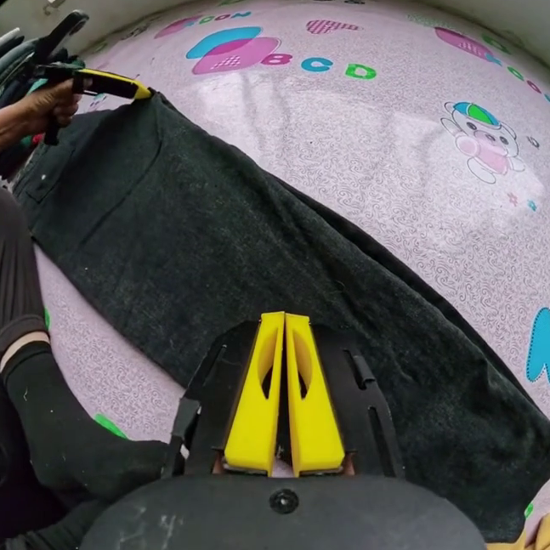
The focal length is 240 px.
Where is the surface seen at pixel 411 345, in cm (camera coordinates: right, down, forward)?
(12.7, 6.1, 19.1)

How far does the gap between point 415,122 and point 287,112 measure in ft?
0.562

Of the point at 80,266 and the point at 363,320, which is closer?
the point at 363,320

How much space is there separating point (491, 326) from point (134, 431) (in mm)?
434

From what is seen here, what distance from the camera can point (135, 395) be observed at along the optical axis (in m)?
0.234

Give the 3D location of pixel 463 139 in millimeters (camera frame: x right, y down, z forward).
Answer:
(250, -198, 239)

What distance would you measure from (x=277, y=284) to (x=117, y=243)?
226 mm

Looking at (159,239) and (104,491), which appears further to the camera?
(159,239)

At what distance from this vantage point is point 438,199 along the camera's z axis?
8.90 inches

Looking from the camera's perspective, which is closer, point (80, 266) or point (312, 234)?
point (312, 234)

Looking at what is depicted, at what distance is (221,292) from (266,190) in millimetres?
119

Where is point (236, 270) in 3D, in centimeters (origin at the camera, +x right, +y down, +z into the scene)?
(-3.8, -0.5, 23.7)

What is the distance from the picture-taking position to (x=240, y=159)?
0.271m

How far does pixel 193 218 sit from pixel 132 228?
0.312 ft

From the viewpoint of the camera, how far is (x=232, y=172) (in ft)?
0.883

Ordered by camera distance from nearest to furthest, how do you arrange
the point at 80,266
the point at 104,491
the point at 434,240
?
the point at 104,491 → the point at 434,240 → the point at 80,266

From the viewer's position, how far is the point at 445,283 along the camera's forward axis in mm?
204

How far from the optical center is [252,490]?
0.126 feet

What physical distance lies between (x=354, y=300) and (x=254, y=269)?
0.326ft

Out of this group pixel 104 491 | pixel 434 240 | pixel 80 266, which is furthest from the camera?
pixel 80 266

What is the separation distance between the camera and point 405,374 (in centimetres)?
18.6

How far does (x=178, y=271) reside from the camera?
0.251 metres

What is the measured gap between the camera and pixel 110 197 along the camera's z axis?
0.308 metres
